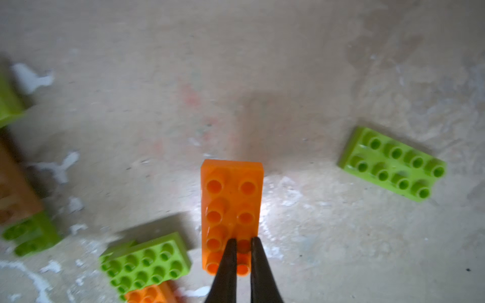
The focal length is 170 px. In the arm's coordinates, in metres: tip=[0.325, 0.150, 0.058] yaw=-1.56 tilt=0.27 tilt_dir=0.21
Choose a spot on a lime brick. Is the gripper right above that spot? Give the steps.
Lime brick: at (393, 164)
Going straight down, the gripper lands at: (245, 203)
Gap right in the image ≈ 0.105 m
Gap up in the image ≈ 0.037 m
Image right, in the arm's axes = (cos(yaw), sin(yaw)) = (cos(-1.56), sin(-1.56)) = (0.011, -1.000)
Image up, in the arm's axes = (-sin(yaw), cos(yaw)) = (1.000, 0.011)
Move = gap right × image right + gap up × image up = 0.105 × (0.011, -1.000) + 0.037 × (1.000, 0.011) = (0.038, -0.105) m
New position = tip + move = (0.325, 0.150) + (0.038, -0.105) = (0.363, 0.045) m
Distance to move = √(0.038² + (-0.105)²) = 0.112 m
Lined up (within 0.02 m)? 0.112 ≥ 0.02, so no
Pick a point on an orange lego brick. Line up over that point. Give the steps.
Orange lego brick: at (231, 199)
Going straight down, the gripper lands at: (245, 203)
Gap right in the image ≈ -0.006 m
Gap up in the image ≈ 0.028 m
Image right, in the arm's axes = (cos(yaw), sin(yaw)) = (cos(-1.56), sin(-1.56)) = (0.011, -1.000)
Image up, in the arm's axes = (-sin(yaw), cos(yaw)) = (1.000, 0.011)
Move = gap right × image right + gap up × image up = -0.006 × (0.011, -1.000) + 0.028 × (1.000, 0.011) = (0.028, 0.006) m
New position = tip + move = (0.325, 0.150) + (0.028, 0.006) = (0.353, 0.156) m
Distance to move = √(0.028² + 0.006²) = 0.029 m
Lined up to begin with (within 0.02 m)? 0.029 ≥ 0.02, so no
